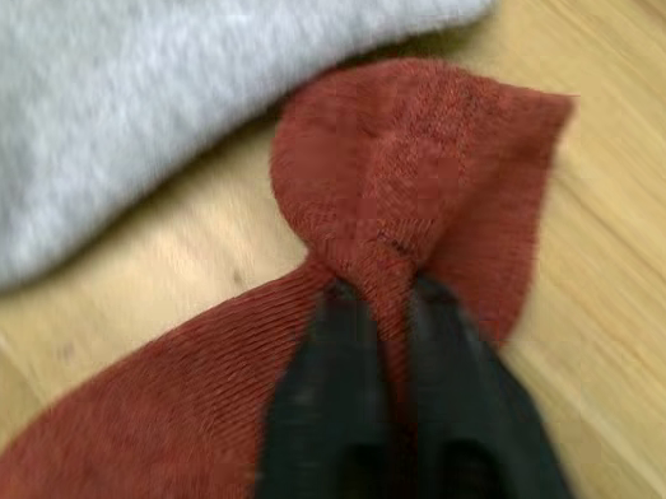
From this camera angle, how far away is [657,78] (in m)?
0.17

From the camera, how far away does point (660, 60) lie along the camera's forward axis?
0.17 m

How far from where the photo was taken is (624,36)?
171mm

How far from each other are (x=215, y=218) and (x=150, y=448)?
0.06 metres

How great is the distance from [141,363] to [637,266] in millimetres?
139

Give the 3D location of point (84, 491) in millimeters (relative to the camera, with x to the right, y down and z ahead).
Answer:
(-41, 40, 82)

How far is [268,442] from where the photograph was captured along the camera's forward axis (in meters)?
0.06

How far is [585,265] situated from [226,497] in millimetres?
117

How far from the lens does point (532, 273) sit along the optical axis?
0.12m

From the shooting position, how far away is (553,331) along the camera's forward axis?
0.14 m

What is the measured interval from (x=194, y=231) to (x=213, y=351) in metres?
0.04

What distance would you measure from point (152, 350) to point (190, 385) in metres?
0.01

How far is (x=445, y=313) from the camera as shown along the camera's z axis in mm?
77

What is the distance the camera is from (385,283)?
86mm

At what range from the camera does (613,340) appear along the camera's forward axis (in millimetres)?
141

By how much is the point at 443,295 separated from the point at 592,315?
0.09 metres

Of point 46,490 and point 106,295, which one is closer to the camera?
point 46,490

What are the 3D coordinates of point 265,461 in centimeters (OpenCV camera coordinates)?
(-0.8, 2.6, 6.1)

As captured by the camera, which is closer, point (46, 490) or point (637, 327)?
point (46, 490)

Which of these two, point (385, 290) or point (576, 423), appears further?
point (576, 423)

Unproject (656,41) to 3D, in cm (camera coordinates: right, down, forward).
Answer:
(11.5, -7.4, 17.1)
